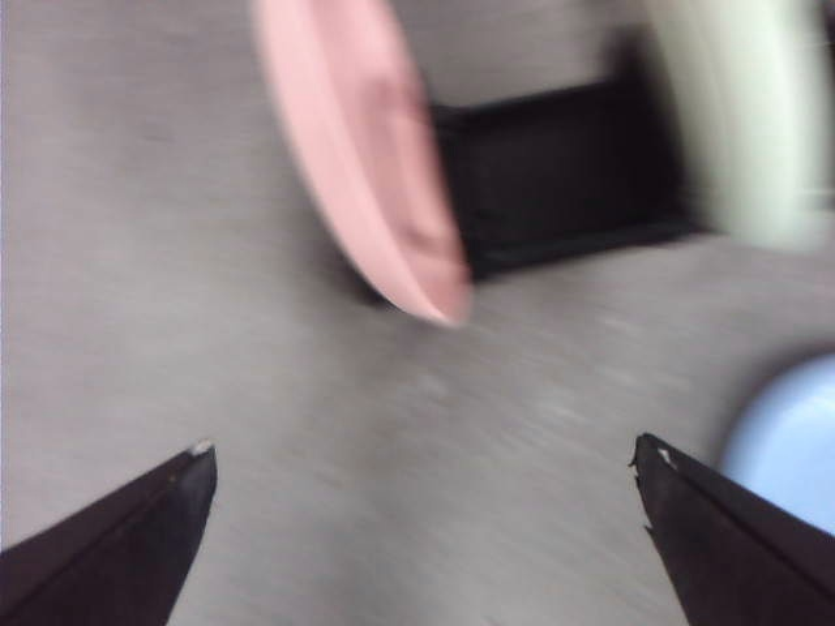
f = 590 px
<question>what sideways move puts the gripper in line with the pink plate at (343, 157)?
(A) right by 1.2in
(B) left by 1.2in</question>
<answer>B</answer>
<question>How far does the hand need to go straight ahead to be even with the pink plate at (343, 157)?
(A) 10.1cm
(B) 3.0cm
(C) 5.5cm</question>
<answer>A</answer>
